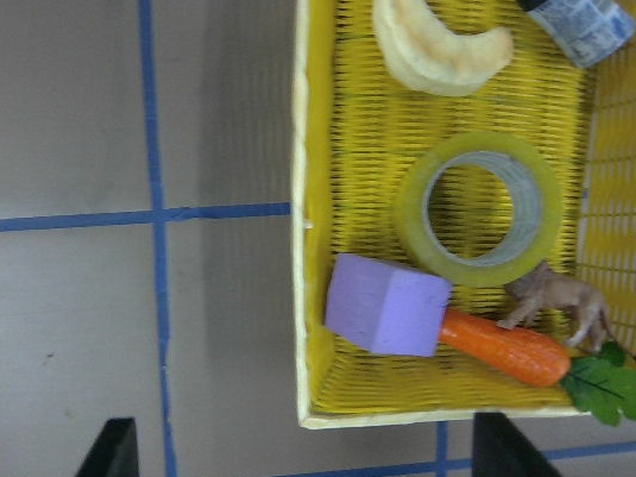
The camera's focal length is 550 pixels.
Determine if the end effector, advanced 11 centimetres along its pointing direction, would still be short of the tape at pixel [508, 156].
yes
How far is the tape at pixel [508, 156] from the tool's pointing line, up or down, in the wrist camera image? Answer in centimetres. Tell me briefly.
That's 8.5 centimetres up, gripper frame.
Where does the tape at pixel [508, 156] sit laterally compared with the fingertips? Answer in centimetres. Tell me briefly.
Estimate: 16.0 centimetres right.
